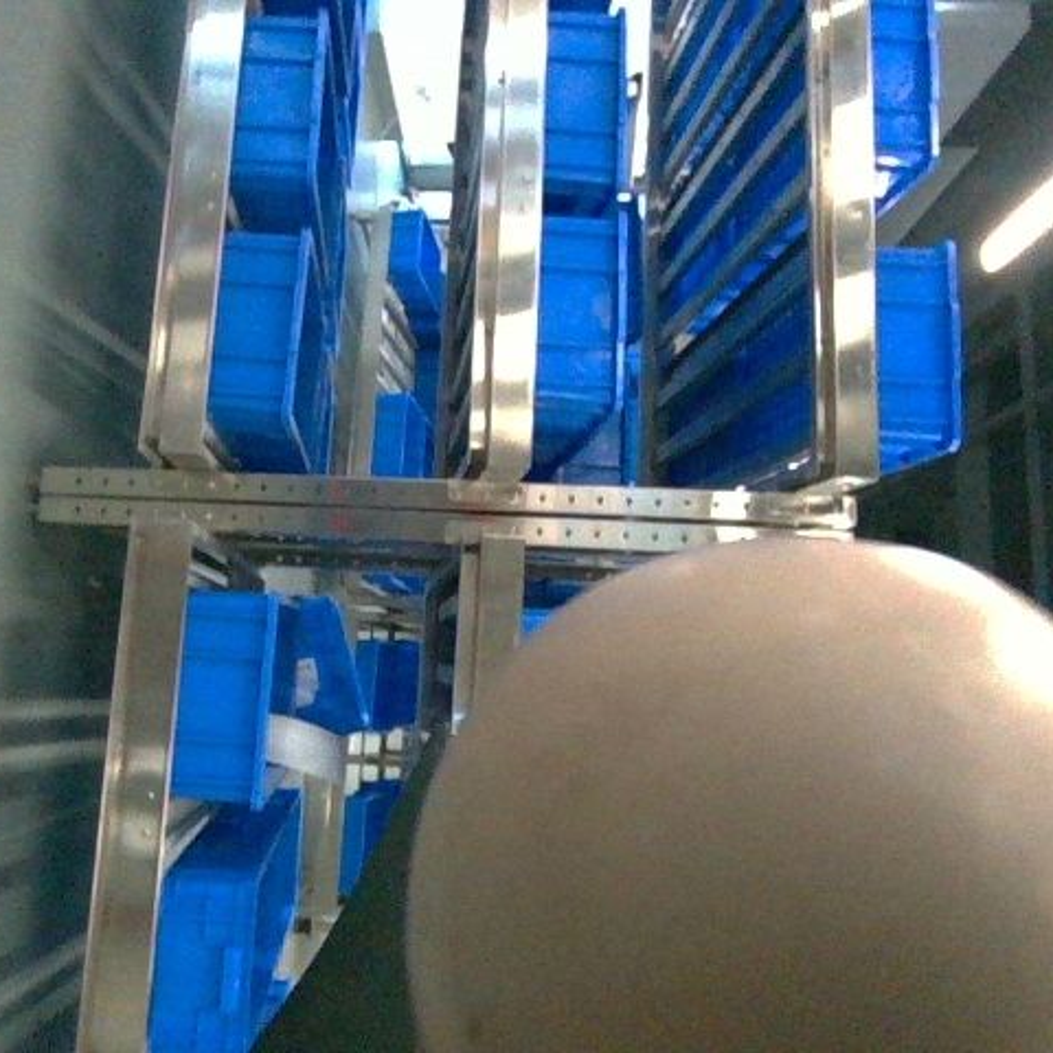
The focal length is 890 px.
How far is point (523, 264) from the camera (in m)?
1.44
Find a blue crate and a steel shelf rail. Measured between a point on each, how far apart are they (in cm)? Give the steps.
Blue crate: at (238, 648), depth ≈ 142.7 cm
Steel shelf rail: at (836, 121), depth ≈ 145.4 cm
Offset in the image plane ≈ 130.8 cm
Depth offset = 145.4 - 142.7 = 2.7 cm
Straight-line distance = sqrt(offset in the image plane^2 + depth offset^2) = sqrt(130.8^2 + 2.7^2) = 130.8 cm
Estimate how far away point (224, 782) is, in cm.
139.8
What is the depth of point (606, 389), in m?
1.44
